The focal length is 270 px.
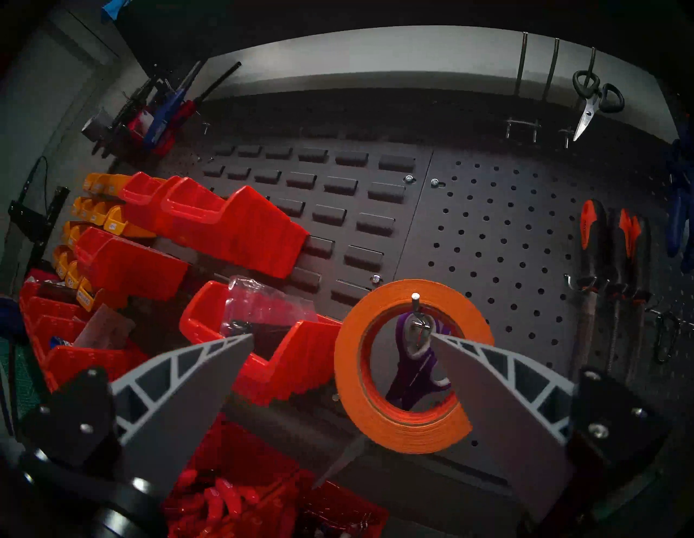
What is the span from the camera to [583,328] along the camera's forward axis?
22.6cm

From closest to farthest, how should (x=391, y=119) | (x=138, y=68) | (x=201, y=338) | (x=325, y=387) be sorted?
1. (x=201, y=338)
2. (x=325, y=387)
3. (x=391, y=119)
4. (x=138, y=68)

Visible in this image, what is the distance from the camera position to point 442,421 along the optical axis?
6.15 inches

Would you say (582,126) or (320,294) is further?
(320,294)

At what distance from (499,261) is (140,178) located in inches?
19.39

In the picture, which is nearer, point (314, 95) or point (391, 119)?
point (391, 119)

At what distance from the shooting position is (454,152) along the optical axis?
1.166ft

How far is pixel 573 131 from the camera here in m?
0.301

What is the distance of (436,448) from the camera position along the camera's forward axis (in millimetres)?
152

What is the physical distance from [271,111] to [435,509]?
27.04 inches

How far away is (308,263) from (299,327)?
0.642 feet

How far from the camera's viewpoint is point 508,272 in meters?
0.289

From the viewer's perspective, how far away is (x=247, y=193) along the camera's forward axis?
0.821ft

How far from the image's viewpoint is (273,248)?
12.73 inches

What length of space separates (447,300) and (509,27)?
558mm

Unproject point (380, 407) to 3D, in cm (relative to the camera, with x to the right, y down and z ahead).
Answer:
(2.7, 9.8, 17.7)

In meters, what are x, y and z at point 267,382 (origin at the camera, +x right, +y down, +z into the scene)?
(-0.050, 0.077, 0.170)
